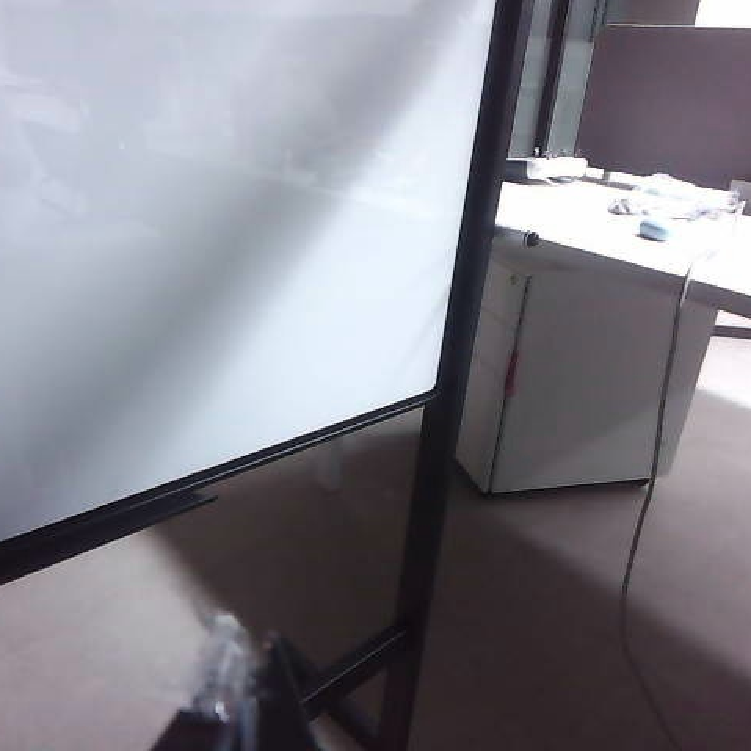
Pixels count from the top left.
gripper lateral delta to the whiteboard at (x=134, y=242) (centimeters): 11.7 left
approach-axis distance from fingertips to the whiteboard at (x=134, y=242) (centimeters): 39.0
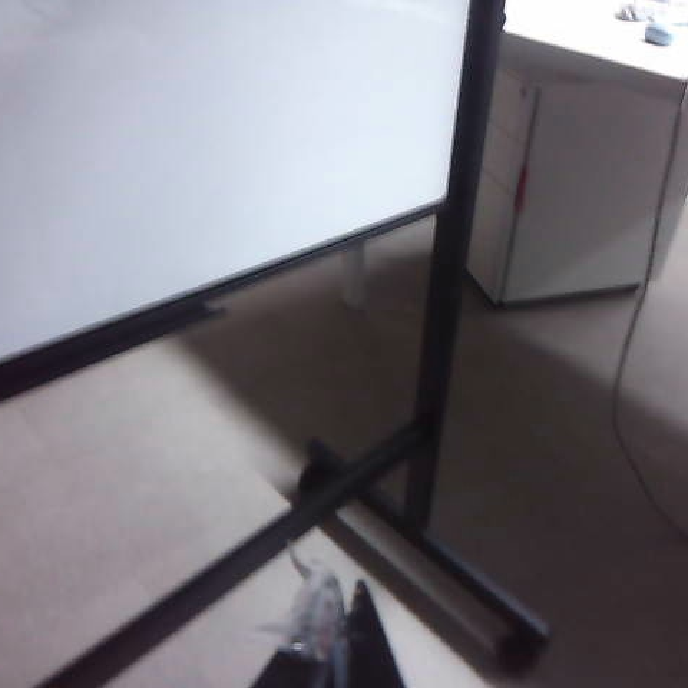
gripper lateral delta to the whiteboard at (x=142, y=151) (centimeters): 16.8 left
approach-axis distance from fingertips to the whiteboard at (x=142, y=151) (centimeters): 37.5
